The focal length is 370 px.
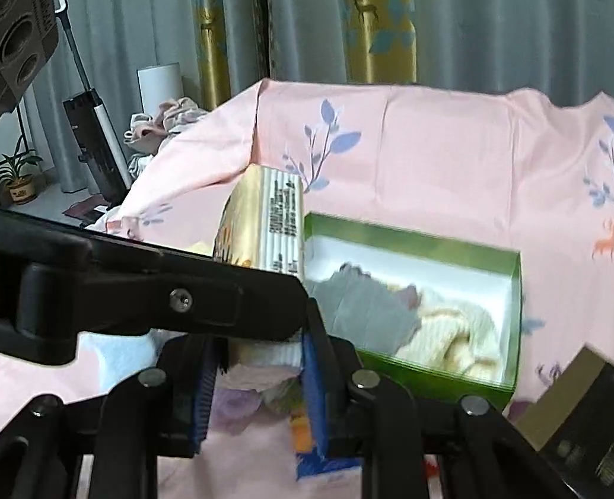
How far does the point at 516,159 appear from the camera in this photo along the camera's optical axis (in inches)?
20.08

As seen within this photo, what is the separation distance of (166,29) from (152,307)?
56.98 inches

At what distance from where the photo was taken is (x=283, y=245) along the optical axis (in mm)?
138

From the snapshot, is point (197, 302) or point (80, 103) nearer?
point (197, 302)

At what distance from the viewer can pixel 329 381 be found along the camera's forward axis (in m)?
0.084

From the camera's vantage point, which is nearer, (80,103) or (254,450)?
(254,450)

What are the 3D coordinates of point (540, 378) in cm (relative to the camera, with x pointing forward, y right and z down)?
(30.8, 24.8, 13.8)

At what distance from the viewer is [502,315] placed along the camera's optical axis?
0.365 metres

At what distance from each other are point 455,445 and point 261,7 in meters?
1.291

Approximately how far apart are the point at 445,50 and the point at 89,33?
1.530m

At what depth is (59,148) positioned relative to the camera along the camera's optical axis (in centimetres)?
173.8

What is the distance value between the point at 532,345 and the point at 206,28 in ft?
4.098

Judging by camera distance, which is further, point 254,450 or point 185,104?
point 185,104

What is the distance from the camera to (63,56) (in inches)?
54.42

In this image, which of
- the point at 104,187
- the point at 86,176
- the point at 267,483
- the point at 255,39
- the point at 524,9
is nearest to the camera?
the point at 267,483

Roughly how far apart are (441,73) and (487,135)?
0.454m

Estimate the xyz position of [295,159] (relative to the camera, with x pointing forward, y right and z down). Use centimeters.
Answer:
(69.8, -2.1, -17.6)

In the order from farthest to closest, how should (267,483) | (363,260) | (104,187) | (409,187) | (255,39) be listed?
(104,187) > (255,39) > (409,187) > (363,260) > (267,483)

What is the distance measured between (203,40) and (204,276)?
1285mm

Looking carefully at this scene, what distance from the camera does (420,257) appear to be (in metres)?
0.409

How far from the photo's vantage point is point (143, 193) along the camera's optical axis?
0.735m

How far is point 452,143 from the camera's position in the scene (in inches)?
21.94

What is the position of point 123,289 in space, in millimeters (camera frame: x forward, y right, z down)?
(64, -36, 8)
